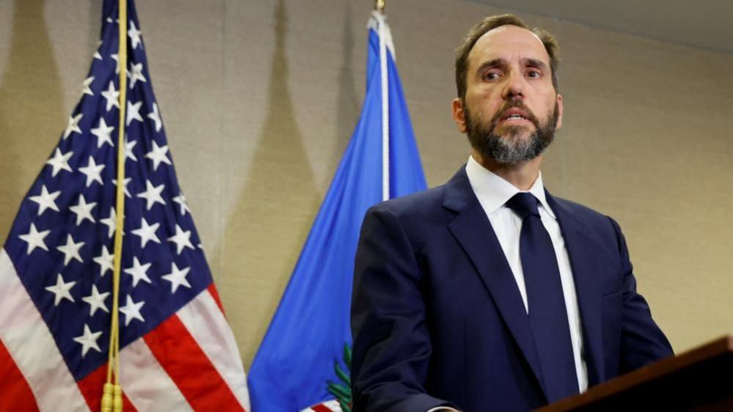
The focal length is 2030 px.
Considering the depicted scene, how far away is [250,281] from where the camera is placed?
8164mm

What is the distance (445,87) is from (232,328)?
6.20 ft

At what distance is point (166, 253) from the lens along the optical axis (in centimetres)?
727

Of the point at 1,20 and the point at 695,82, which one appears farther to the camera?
the point at 695,82

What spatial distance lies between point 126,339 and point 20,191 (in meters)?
0.84

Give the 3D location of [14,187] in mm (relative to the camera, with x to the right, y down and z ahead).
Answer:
(-1306, -69, 7531)

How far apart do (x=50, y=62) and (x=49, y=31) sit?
0.14 metres

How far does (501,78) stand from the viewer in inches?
162

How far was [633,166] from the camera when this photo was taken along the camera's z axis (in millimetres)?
10109

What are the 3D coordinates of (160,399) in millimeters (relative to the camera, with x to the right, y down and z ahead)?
(-713, 669, 7027)

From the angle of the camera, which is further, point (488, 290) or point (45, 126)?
point (45, 126)

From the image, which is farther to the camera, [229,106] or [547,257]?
[229,106]

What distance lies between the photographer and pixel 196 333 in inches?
286

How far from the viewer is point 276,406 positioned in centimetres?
741

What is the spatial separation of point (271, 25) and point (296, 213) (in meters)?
0.85

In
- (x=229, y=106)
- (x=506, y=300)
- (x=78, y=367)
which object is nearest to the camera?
(x=506, y=300)

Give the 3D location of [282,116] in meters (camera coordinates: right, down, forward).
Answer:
(-0.36, -0.38, 8.57)

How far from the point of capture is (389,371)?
3332mm

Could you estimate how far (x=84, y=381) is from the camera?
270 inches

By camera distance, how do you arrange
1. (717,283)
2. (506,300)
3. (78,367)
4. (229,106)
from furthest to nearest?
(717,283) > (229,106) > (78,367) > (506,300)

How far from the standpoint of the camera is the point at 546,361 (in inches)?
139

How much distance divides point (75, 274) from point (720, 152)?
464 centimetres

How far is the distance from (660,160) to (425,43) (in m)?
1.59
